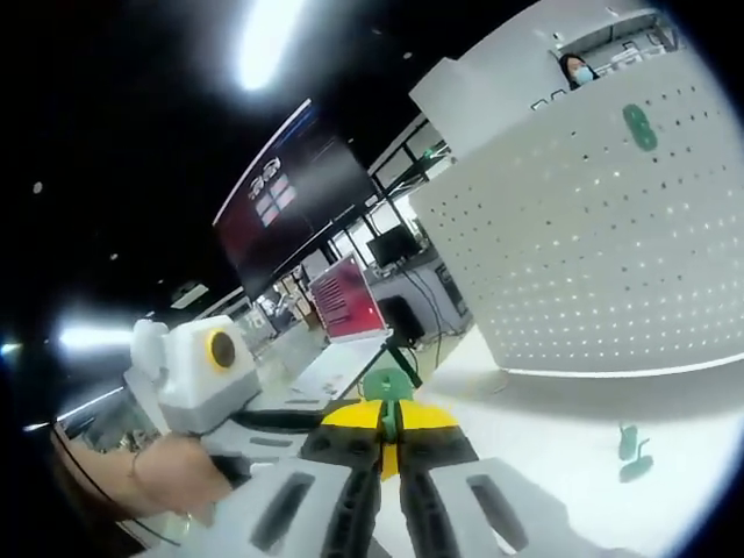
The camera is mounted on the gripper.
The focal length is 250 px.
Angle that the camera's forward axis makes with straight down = 85°
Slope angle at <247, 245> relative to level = 90°
